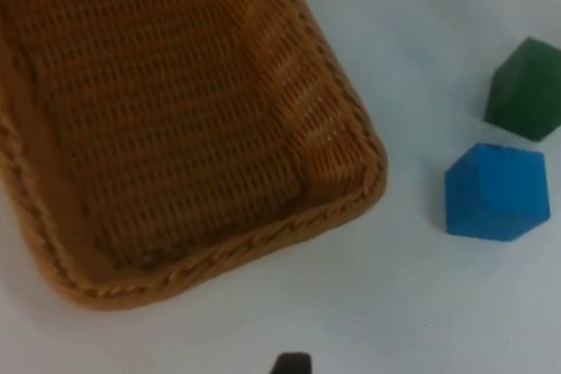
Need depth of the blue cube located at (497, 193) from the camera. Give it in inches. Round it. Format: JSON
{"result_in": 16}
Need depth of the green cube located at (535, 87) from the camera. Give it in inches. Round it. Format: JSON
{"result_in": 17}
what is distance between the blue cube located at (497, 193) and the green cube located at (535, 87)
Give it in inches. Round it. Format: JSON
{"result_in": 4}
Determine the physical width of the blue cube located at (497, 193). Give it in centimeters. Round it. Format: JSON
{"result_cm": 7}
